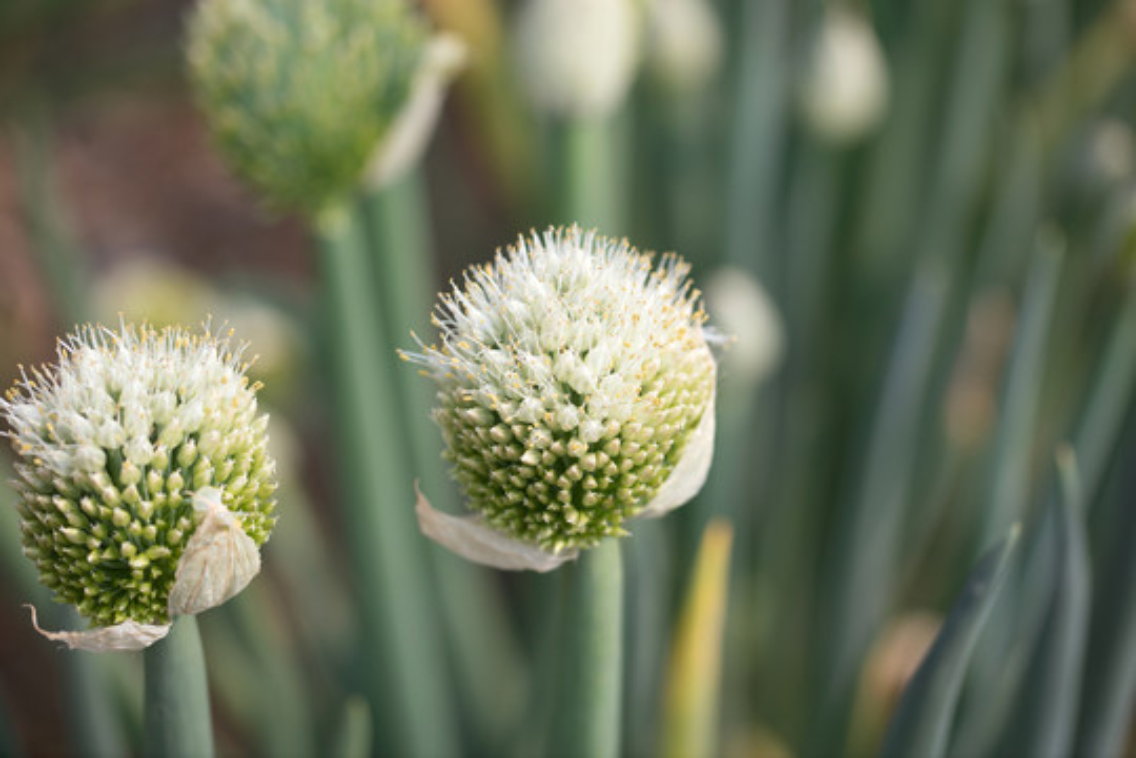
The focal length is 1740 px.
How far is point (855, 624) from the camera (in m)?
0.553
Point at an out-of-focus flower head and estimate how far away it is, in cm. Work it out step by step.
Position in the image: (745, 325)
Edges: (728, 268), (760, 380)
Size in pixels = √((760 - 728)² + (380 - 268)²) = 116 px
Physical size ≈ 3.5 cm
Distance from the camera = focal length · physical size / size in pixels = 1740 · 3.5 / 116 = 52.5 cm
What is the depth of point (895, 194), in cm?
65.3
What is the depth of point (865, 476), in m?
0.544
